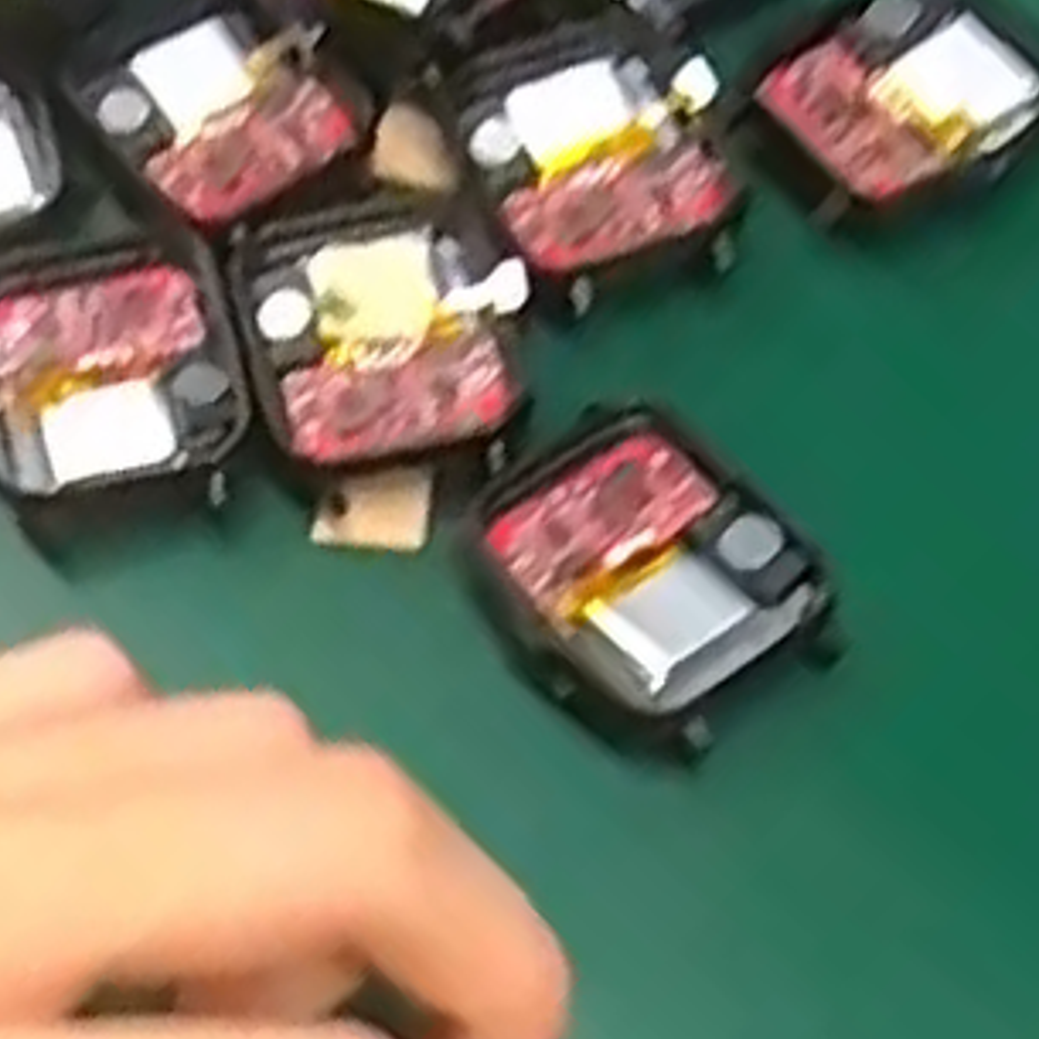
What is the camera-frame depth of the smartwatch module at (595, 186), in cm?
28.0
